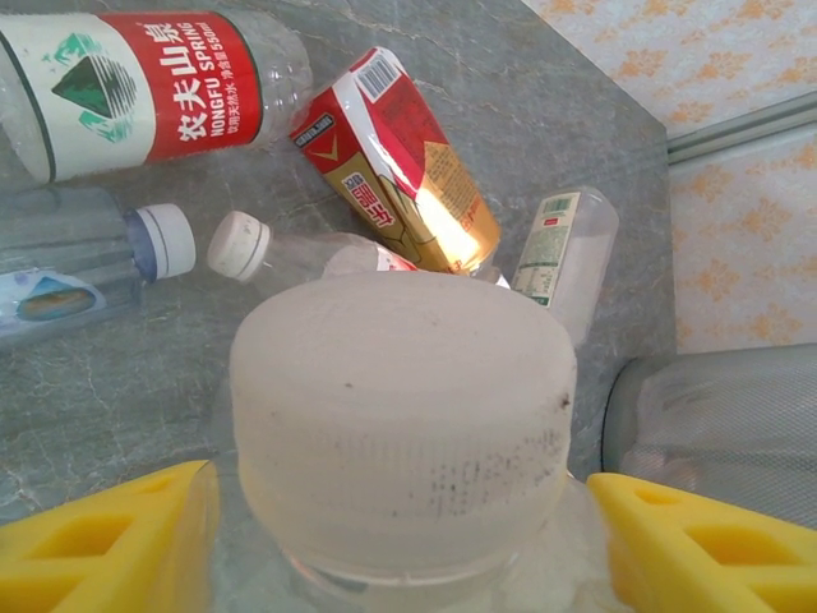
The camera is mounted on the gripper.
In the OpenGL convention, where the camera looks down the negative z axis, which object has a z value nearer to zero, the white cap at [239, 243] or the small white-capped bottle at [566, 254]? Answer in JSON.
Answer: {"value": "the white cap"}
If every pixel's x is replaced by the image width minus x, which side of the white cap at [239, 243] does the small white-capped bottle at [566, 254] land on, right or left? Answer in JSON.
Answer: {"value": "left"}
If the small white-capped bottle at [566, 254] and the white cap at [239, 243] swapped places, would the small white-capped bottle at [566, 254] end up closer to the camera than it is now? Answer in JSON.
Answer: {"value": "yes"}
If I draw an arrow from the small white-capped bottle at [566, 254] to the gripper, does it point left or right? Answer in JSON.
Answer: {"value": "left"}
